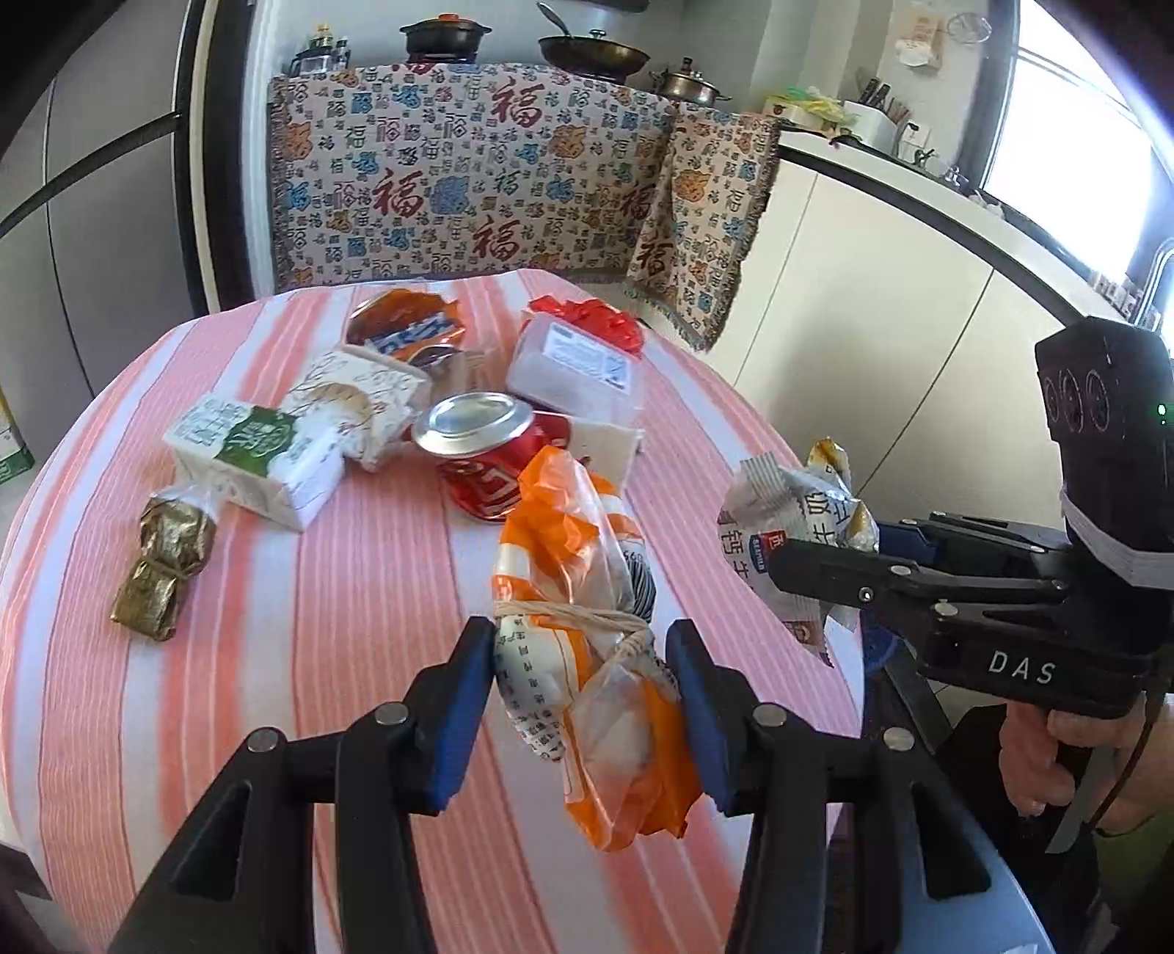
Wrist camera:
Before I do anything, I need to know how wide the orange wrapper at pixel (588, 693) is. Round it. About 4 cm
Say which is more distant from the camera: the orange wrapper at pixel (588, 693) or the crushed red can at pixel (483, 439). The crushed red can
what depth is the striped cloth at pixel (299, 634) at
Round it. About 16 cm
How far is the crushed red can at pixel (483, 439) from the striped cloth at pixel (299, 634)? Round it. About 13 cm
